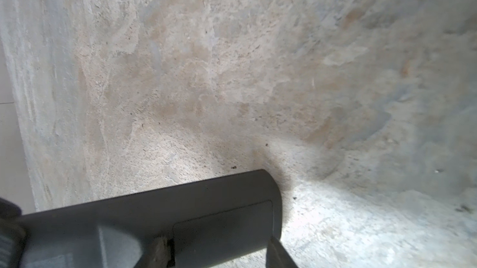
Quick check: is the battery cover at (224,223) less than 2 inches wide? Yes.
Express, in the camera's frame, the shift needed to bring the battery cover at (224,223) to the location of the black remote at (147,220): left/right, up/down, forward/back. I need it in inches. Left 1.4 inches; up 0.2 inches; back 0.4 inches.
